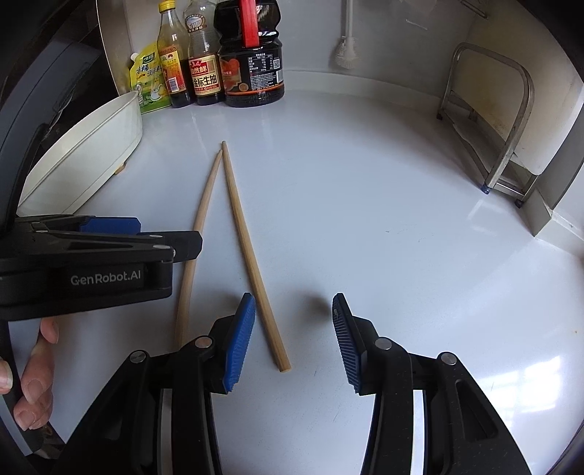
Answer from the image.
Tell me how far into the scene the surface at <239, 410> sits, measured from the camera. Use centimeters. Approximately 9.8 centimeters.
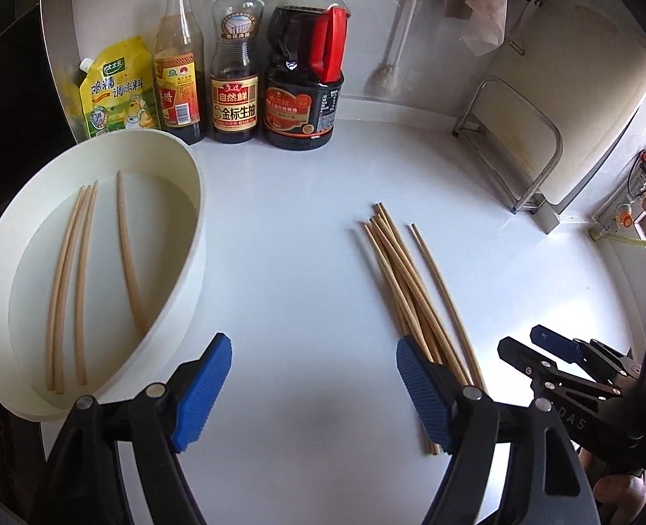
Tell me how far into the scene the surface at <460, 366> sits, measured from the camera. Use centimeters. Approximately 21.3 centimeters.
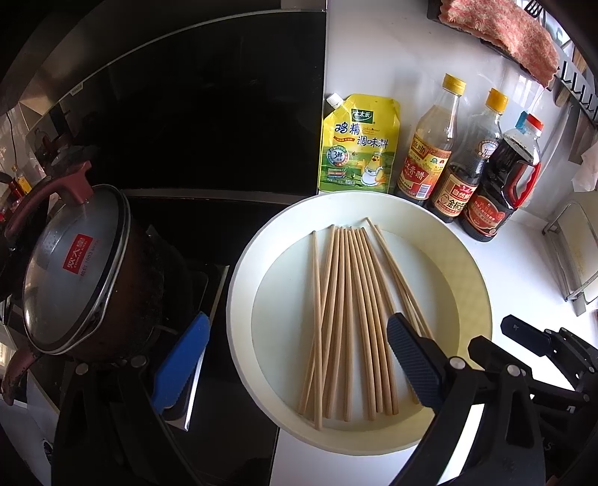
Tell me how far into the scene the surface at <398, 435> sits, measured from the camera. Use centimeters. Approximately 14.7 centimeters.
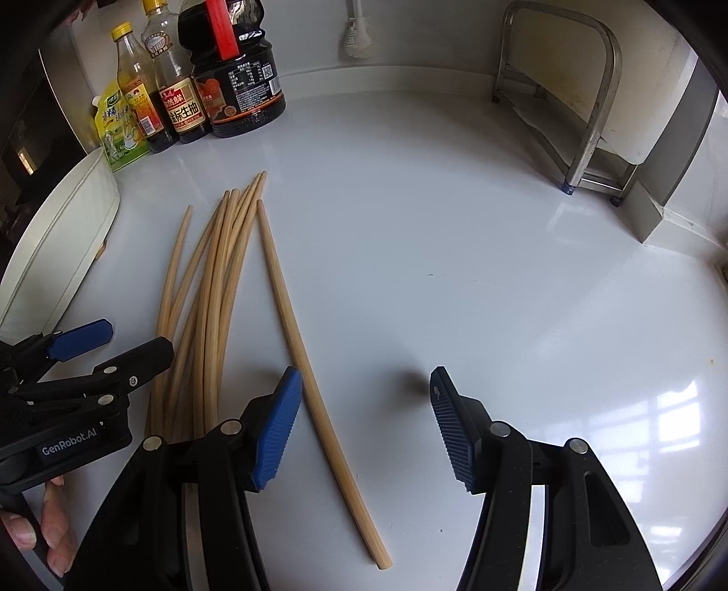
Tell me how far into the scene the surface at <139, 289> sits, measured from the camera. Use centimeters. Approximately 16.8 centimeters.
